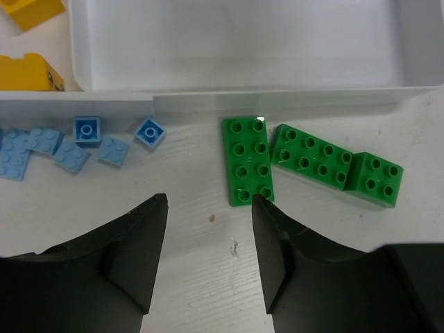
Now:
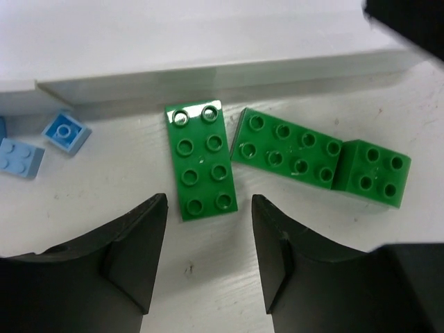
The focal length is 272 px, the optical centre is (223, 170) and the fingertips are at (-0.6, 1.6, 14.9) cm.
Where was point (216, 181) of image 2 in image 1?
[260, 177]
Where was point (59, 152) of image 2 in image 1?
[145, 148]
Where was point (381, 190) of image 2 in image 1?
[382, 190]
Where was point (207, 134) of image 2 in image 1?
[255, 141]
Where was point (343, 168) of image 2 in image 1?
[354, 173]
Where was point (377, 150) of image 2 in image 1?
[379, 161]
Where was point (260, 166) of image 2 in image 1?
[292, 168]
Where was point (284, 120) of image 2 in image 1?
[309, 134]
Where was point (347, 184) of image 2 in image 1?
[357, 185]
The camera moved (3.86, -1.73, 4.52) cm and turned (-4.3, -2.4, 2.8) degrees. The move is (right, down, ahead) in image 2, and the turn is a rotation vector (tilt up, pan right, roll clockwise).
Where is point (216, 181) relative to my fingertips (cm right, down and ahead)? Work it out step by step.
Same point in image 1: (260, 177)
Lens distortion: small
Corrected for the turn = (260, 177) rotated by (4.3, 2.4, -2.8) degrees = (272, 154)
Shift in x = 272 - 216 = 56 px
Pixels from centre = 272 - 223 = 49 px
Depth = (focal length × move right - pixels from centre × move ahead) / shift = (272 × 3.86 - 49 × 4.52) / 56 = (1049.92 - 221.48) / 56 = 828.44 / 56 = 14.8 cm
Right of the camera = (x - centre x) × depth / focal length = (216 - 223) × 14.8 / 272 = -0.4 cm
Down from the camera = (y - centre y) × depth / focal length = (181 - 170) × 14.8 / 272 = 0.6 cm
Offset = (right, down, depth) - fingertips = (-0.4, 0.6, 14.8) - (-0.6, 1.6, 14.9) = (0.2, -1.0, -0.1) cm
Is that point where the fingertips would close? maybe
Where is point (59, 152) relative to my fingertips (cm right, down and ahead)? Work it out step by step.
Same point in image 1: (145, 148)
Lens distortion: small
Corrected for the turn = (145, 148) rotated by (4.3, 2.4, -2.8) degrees = (155, 131)
Shift in x = 155 - 59 = 96 px
Pixels from centre = 155 - 223 = -68 px
Depth = (focal length × move right - pixels from centre × move ahead) / shift = (272 × 3.86 - (-68) × 4.52) / 96 = (1049.92 - (-307.36)) / 96 = 1357.28 / 96 = 14.1 cm
Right of the camera = (x - centre x) × depth / focal length = (59 - 223) × 14.1 / 272 = -8.5 cm
Down from the camera = (y - centre y) × depth / focal length = (152 - 170) × 14.1 / 272 = -0.9 cm
Offset = (right, down, depth) - fingertips = (-8.5, -0.9, 14.1) - (-0.6, 1.6, 14.9) = (-7.9, -2.5, -0.8) cm
Is that point where the fingertips would close? no
